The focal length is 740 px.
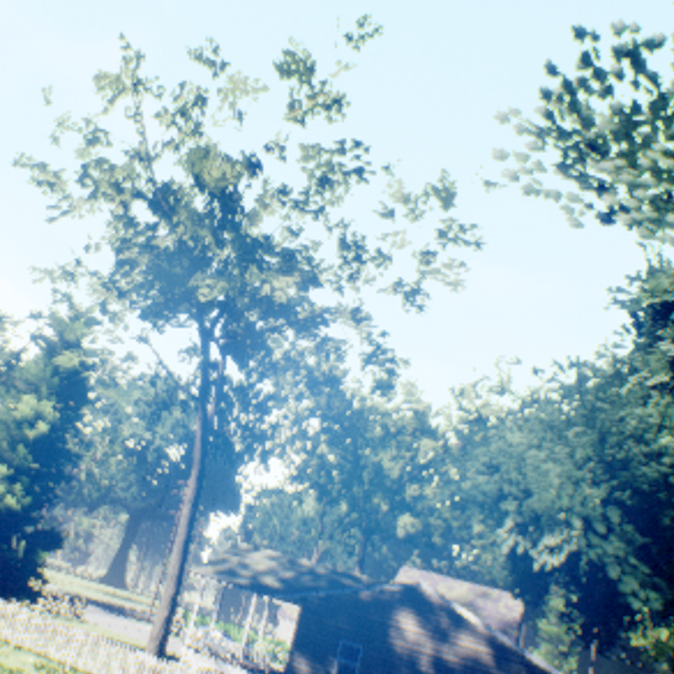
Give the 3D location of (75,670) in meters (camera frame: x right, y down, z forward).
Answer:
(-9.46, 11.85, 25.43)

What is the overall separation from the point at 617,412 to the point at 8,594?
1137 inches

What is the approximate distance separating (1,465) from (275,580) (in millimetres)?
14499

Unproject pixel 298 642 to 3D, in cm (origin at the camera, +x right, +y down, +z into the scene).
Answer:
(-200, 1353, 3330)

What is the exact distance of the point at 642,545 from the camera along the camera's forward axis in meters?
35.4

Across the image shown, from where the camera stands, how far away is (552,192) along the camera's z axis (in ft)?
50.3

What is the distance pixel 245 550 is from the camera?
39.6 m

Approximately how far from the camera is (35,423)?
35.9 m

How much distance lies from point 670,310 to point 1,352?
48.9 metres

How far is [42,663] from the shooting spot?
24.7 meters

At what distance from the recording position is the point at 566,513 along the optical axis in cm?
3754

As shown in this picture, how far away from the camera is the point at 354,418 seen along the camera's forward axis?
183 ft

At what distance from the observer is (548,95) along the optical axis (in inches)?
583

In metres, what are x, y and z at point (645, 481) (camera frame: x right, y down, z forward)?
(11.39, 5.47, 30.70)

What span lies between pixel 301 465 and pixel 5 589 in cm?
3004

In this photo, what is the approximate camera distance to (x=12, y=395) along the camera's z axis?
36.6 meters
